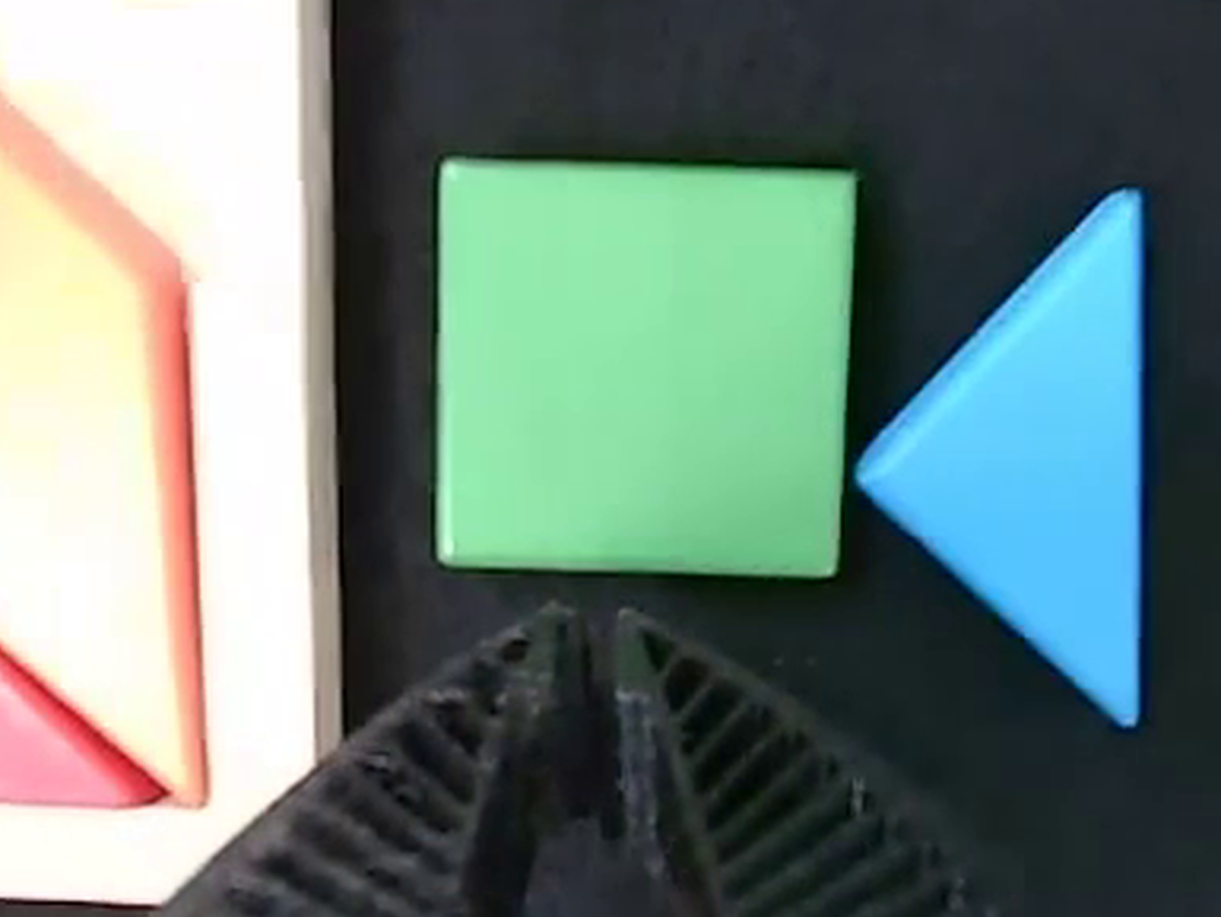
### For my lab report, what is the width of the green square?
1.4 in

